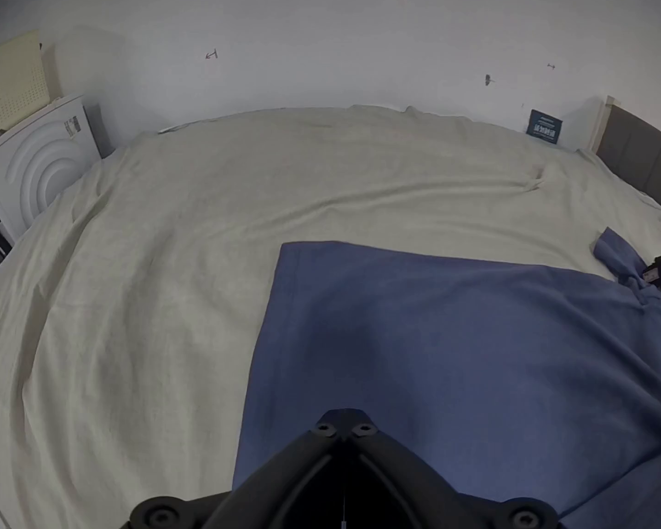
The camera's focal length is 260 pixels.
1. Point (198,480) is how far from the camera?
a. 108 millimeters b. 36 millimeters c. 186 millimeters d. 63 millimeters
a
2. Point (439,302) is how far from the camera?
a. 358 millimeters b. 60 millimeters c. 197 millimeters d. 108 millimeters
c
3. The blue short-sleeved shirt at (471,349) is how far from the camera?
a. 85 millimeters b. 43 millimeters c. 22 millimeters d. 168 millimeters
d
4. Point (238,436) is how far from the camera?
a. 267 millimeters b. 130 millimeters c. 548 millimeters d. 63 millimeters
b
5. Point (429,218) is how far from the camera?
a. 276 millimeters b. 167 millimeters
a
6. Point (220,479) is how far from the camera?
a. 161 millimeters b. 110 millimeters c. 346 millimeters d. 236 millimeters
b
